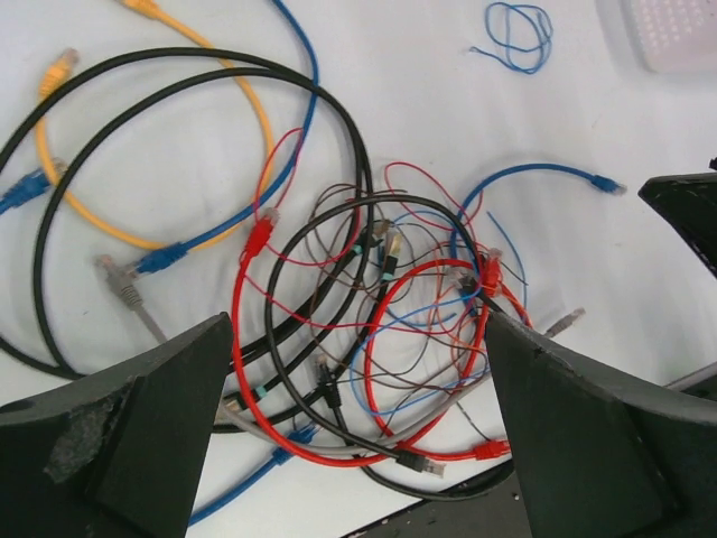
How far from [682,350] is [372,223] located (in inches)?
15.69

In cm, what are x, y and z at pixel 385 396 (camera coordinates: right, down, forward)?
(2.0, 10.4, 36.6)

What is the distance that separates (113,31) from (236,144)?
12.0 centimetres

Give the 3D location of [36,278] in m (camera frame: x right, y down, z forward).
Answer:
(-0.214, 0.004, 0.284)

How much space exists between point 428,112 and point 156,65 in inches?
9.30

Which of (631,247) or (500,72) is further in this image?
(631,247)

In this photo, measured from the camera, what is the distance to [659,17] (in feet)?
1.629

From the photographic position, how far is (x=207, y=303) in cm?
32.7

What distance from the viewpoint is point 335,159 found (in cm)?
37.6

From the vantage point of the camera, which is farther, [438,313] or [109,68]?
[438,313]

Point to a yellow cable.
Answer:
(133, 239)

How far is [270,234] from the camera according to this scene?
33.8cm

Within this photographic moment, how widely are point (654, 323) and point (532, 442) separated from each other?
468mm

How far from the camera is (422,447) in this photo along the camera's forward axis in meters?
0.372

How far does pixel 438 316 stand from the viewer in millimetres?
390

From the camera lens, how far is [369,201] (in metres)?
0.353

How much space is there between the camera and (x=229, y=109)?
35.1 centimetres

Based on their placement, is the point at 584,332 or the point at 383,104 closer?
the point at 383,104
